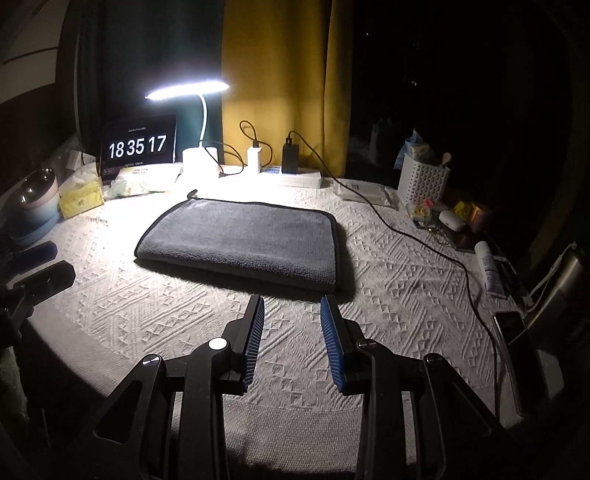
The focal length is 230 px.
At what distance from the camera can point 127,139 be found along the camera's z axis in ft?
1.553

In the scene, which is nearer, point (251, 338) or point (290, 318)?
point (251, 338)

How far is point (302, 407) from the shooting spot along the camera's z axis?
15.9 cm

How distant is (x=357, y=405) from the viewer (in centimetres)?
16.0

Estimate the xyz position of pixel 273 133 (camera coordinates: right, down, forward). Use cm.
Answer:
(-4.7, -26.9, 52.5)

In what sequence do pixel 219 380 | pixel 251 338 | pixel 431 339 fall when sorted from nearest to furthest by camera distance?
pixel 219 380, pixel 251 338, pixel 431 339

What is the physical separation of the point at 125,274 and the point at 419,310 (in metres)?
0.406

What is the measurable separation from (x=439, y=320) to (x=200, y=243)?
0.347 meters

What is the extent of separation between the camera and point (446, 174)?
16.57 inches

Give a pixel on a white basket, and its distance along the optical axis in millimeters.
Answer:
(424,181), 443 millimeters

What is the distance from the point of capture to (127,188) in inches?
16.50

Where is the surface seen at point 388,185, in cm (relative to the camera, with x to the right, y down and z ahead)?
(26.9, -15.6, 58.2)

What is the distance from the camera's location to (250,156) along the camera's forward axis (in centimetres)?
49.6

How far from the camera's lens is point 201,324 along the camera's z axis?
22.3cm

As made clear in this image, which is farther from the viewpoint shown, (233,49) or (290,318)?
(233,49)

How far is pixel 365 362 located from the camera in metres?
0.071

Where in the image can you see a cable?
(421, 242)

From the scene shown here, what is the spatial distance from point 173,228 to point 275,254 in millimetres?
179

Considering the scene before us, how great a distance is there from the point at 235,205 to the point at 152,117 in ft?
1.331
